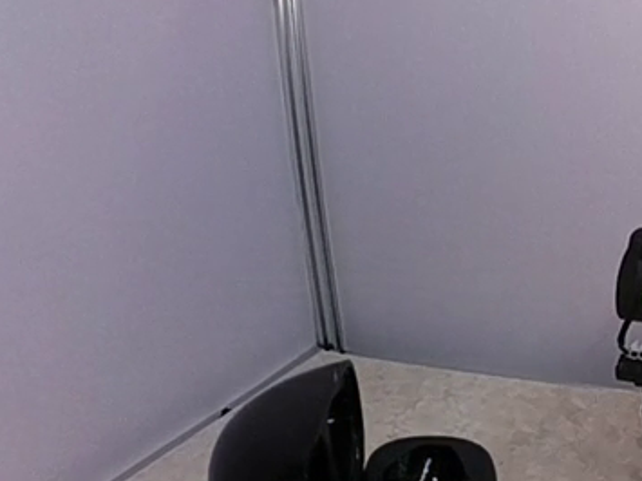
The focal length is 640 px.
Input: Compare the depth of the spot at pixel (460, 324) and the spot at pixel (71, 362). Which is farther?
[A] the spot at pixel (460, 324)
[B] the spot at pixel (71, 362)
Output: [A]
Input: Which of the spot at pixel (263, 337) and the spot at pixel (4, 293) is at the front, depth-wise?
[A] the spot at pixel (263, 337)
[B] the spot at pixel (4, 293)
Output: [B]
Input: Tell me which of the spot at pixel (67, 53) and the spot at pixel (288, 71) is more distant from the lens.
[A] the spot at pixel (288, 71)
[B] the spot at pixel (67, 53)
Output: [A]
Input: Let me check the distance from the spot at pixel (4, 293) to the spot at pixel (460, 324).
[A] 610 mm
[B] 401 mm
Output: [A]
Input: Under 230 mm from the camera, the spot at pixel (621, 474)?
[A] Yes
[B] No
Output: [B]
